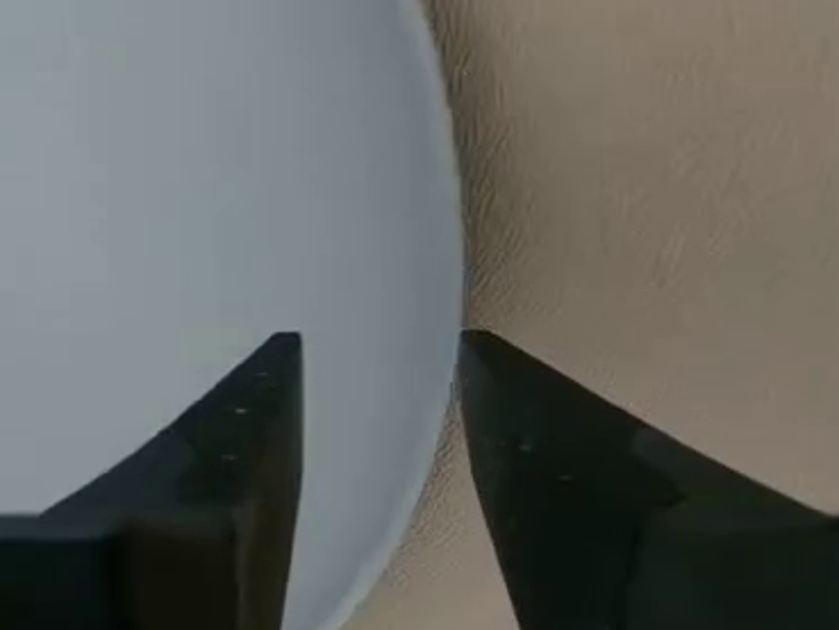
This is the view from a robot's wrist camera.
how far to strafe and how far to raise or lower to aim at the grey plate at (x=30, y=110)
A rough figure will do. 0.08 meters to the left and 0.02 meters up, roughly.
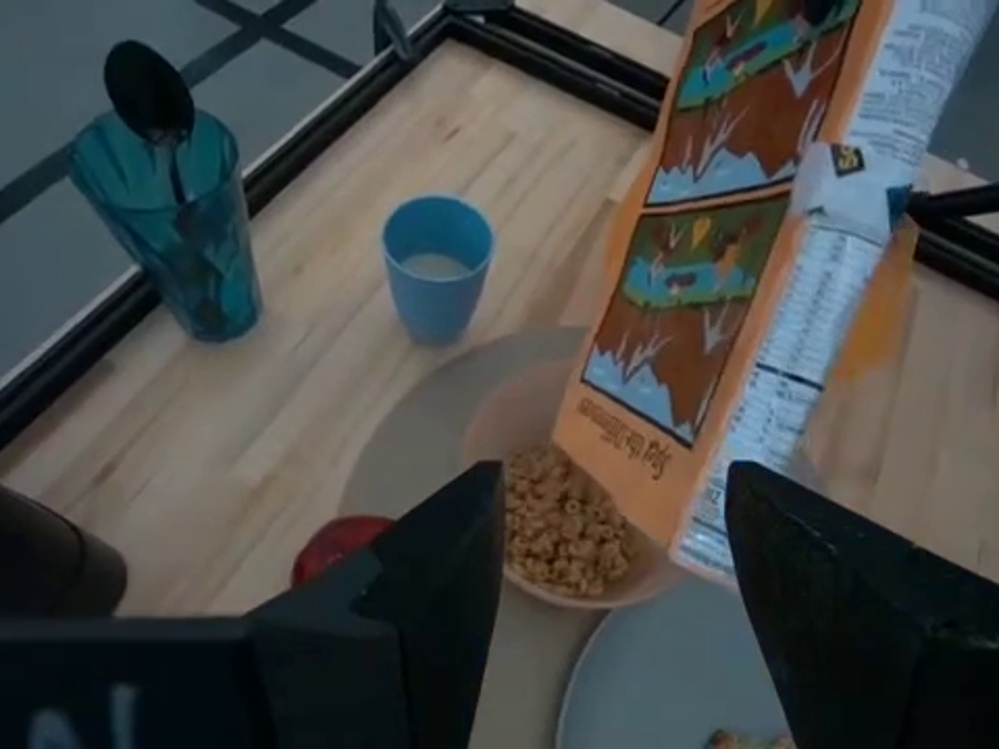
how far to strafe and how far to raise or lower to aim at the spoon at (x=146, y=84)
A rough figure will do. 0.25 meters to the left and 0.08 meters up, roughly.
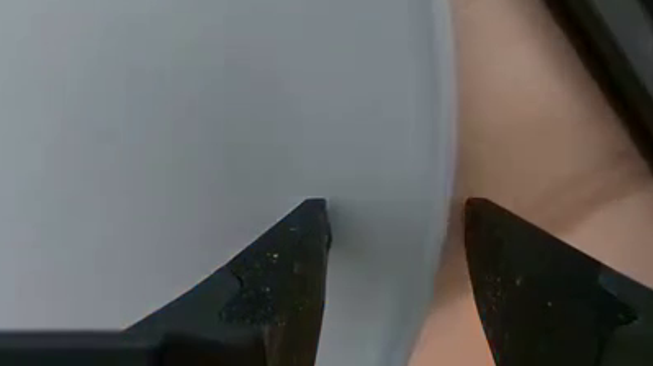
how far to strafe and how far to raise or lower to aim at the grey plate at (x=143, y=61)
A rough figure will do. 0.05 meters to the left and 0.03 meters up, roughly.
